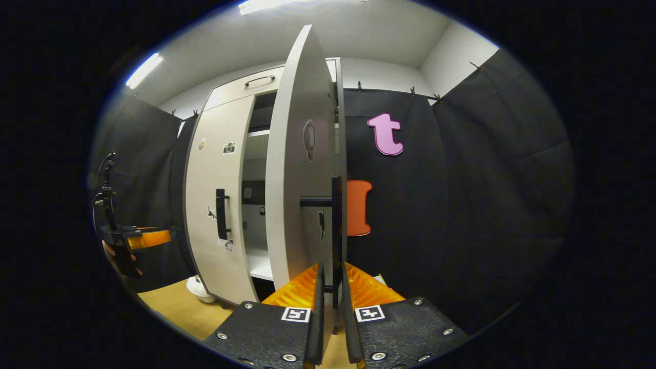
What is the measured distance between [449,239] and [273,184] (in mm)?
1012

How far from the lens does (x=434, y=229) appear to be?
0.756 meters

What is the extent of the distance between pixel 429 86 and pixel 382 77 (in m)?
0.455

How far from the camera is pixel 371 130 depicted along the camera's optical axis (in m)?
0.843

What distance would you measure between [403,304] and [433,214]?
0.895 m

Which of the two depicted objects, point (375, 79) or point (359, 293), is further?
point (375, 79)

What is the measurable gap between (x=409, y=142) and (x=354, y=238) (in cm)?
67.4

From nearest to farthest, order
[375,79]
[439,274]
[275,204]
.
[275,204], [439,274], [375,79]

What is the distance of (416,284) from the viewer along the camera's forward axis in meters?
0.722

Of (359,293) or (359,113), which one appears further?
(359,113)

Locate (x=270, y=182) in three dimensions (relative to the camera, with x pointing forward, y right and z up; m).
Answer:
(0.116, -0.043, 0.005)

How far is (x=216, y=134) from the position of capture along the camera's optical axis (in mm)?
336

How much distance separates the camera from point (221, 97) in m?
0.356

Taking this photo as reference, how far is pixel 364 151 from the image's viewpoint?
2.759ft

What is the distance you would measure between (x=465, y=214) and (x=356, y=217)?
0.610 metres

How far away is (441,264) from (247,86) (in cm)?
130.3

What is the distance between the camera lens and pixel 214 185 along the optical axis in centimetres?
31.8

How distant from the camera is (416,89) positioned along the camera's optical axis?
3.249 ft

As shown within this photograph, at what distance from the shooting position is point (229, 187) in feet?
1.023

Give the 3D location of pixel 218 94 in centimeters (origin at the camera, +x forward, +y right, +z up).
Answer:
(36.1, -36.5, 35.3)

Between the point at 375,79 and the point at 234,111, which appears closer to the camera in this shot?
the point at 234,111

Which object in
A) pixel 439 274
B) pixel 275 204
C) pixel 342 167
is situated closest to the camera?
pixel 275 204

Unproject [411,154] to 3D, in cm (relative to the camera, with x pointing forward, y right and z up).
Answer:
(81.4, 45.7, 21.5)
